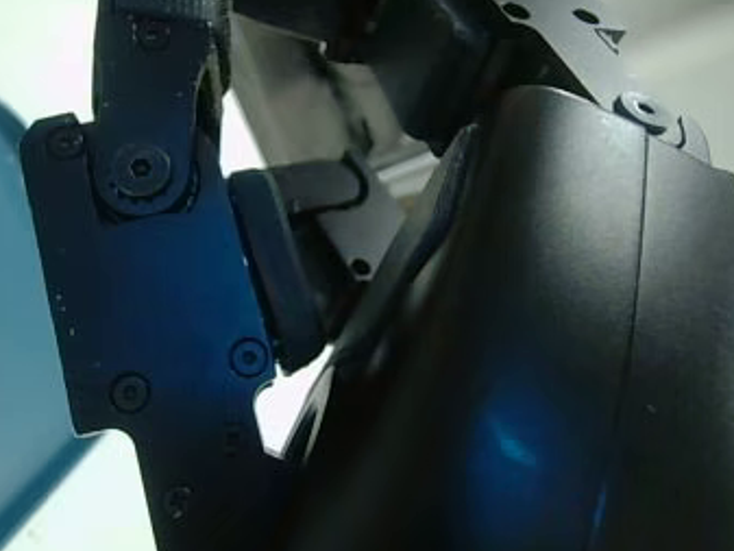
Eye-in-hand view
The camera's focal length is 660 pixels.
I need to know which of the spot at pixel (170, 99) and the spot at pixel (125, 504) is farther from the camera.
Answer: spot at pixel (125, 504)
Give me the range from the camera to the spot at pixel (120, 157). Answer in m.
Answer: 0.068
Of the spot at pixel (517, 534) and the spot at pixel (33, 506), which sits deeper in the scene?
Answer: spot at pixel (33, 506)
Estimate depth: the spot at pixel (218, 238). Answer in m.
Answer: 0.069
How much distance lies between the spot at pixel (218, 238) and the spot at pixel (33, 506), point to point in m?
Answer: 0.239
